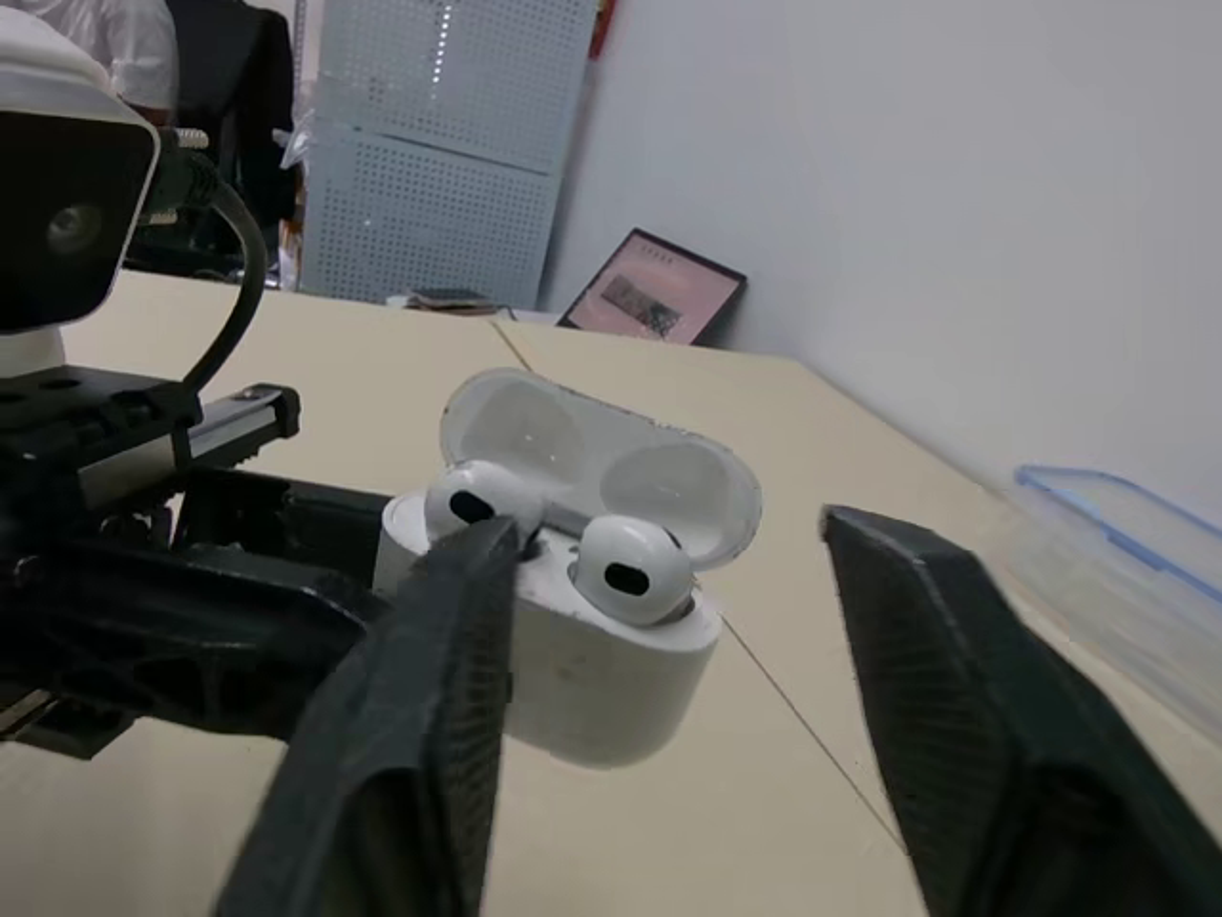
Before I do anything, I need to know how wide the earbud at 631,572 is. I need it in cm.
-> 1.6 centimeters.
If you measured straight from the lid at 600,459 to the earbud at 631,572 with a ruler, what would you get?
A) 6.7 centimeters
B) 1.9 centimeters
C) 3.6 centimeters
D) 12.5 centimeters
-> B
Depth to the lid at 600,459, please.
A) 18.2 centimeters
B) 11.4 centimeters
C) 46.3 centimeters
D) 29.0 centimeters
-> B
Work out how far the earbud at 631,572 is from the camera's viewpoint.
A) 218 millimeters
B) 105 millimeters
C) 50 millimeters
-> B
